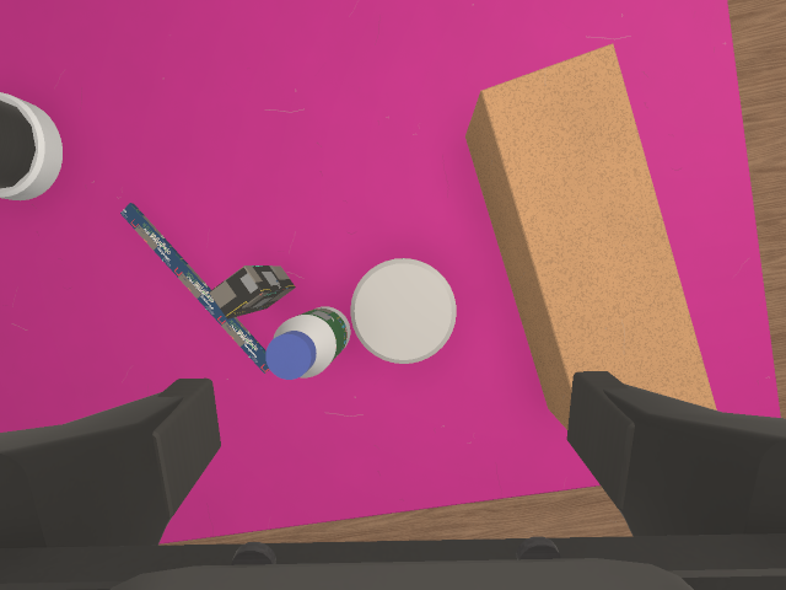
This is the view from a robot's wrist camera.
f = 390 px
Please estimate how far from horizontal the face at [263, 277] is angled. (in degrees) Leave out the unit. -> 90
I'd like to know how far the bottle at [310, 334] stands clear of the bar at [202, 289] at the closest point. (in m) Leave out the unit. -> 0.032
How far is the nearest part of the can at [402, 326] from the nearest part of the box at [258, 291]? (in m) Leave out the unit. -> 0.056
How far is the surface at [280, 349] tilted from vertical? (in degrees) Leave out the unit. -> 90
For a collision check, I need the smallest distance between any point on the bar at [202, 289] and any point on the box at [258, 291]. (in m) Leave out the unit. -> 0.027
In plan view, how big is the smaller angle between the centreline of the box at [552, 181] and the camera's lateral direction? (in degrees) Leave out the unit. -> 72
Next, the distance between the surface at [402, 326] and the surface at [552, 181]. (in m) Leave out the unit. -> 0.148
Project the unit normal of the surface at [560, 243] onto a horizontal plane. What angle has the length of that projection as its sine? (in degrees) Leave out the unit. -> 0
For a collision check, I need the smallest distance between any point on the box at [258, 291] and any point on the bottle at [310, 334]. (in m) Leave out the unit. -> 0.025
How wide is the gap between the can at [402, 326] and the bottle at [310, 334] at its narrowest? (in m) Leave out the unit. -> 0.009
